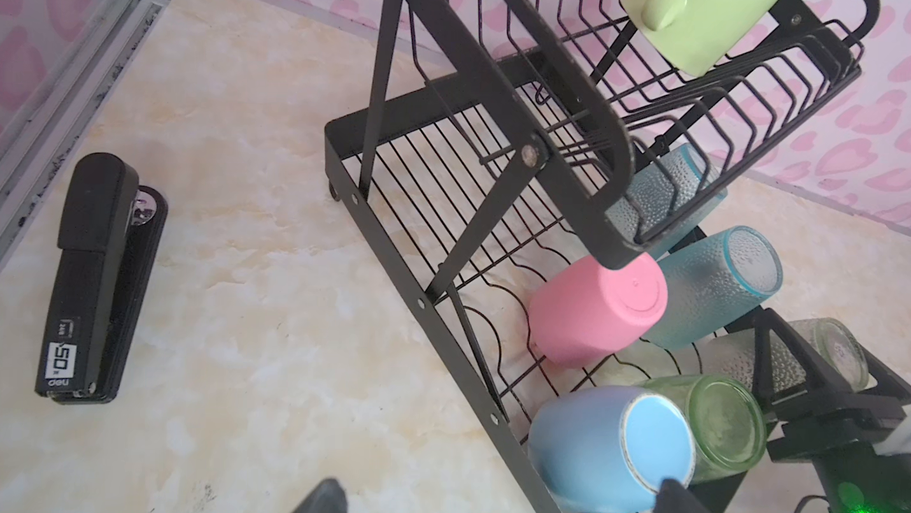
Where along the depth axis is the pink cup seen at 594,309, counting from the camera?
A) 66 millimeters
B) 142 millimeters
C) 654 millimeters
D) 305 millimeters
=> D
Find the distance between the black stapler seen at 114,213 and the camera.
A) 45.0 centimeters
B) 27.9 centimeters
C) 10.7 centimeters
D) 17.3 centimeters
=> B
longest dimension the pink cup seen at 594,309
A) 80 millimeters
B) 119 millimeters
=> B
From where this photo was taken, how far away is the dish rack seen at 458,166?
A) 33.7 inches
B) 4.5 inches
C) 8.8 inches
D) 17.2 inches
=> D
